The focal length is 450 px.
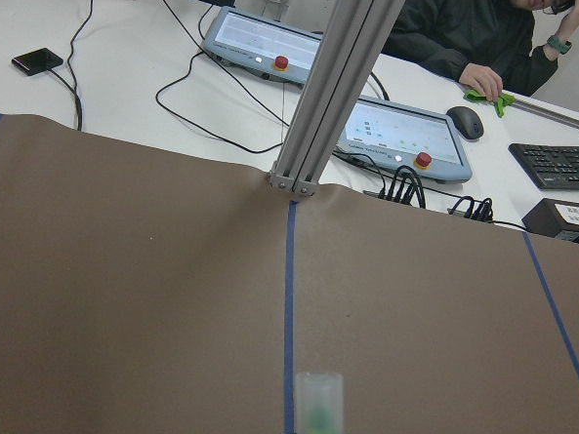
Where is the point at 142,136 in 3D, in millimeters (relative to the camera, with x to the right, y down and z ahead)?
(-257, -141, 791)

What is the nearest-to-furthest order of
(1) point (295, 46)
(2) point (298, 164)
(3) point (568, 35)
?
(2) point (298, 164), (1) point (295, 46), (3) point (568, 35)

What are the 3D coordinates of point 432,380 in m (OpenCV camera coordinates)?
(0.163, 0.188, 0.518)

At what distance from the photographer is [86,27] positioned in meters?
0.948

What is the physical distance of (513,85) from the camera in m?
1.507

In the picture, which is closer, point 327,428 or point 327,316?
point 327,428

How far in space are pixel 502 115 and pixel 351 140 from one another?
1.825 feet

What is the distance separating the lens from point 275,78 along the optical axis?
3.324 feet

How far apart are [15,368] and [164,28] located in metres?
0.844

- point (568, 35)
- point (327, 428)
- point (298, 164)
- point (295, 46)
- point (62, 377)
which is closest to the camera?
point (327, 428)

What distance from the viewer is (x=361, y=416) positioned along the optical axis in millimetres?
467

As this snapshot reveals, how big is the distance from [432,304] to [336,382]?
0.473 m

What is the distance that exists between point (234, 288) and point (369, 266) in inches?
7.37

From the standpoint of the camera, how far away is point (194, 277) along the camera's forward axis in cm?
51.6

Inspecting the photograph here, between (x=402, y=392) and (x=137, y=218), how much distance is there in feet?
1.198

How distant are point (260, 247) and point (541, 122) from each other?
1.063 metres

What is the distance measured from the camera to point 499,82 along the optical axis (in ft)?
4.050

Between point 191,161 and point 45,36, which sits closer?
point 191,161

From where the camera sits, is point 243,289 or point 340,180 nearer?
point 243,289

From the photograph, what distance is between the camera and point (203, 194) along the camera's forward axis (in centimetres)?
59.9

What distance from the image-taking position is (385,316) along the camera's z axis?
55.7cm

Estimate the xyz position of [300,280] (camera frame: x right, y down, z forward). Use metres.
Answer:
(0.013, 0.078, 0.555)

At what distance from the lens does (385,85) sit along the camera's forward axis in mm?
1155
